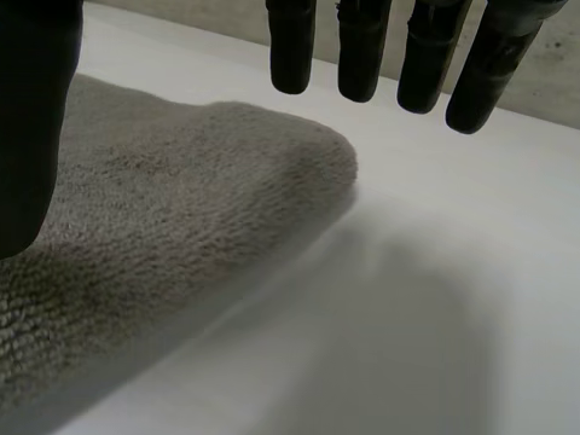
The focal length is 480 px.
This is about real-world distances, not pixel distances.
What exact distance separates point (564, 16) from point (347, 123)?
0.999ft

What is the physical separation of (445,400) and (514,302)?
2.85 inches

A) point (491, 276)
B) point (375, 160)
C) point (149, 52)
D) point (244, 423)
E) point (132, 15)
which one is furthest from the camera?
point (132, 15)

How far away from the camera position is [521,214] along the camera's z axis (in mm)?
283

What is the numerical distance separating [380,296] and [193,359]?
80 millimetres

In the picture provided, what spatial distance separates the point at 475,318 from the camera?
0.610 ft

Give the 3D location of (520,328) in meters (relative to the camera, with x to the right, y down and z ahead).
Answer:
(0.089, 0.043, 0.184)

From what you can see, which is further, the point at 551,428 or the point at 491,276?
the point at 491,276

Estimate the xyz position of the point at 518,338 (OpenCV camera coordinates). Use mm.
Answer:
(86, 46, 178)

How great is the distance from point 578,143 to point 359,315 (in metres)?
0.409

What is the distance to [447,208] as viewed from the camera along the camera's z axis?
0.891ft

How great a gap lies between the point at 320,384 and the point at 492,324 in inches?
3.14

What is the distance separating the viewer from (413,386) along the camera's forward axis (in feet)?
0.493

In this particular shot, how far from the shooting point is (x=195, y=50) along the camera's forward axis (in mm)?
572

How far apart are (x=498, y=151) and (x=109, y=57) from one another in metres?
0.364

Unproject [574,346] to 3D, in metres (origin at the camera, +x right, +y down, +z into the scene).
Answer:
(0.107, 0.049, 0.179)

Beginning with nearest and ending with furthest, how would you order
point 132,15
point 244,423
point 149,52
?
point 244,423
point 149,52
point 132,15

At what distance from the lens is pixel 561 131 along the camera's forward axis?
514 millimetres

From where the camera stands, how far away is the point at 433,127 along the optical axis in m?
0.428

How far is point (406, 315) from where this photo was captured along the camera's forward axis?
7.12 inches

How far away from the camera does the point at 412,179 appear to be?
0.993 feet

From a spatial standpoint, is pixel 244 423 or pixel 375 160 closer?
pixel 244 423

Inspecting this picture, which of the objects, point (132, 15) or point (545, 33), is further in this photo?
point (132, 15)
